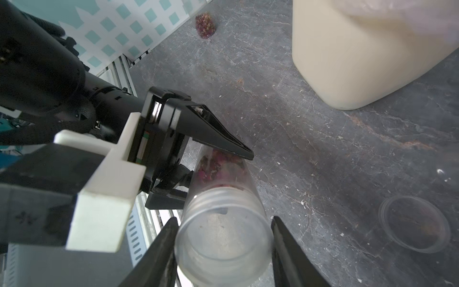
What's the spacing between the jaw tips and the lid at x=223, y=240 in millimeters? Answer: 10
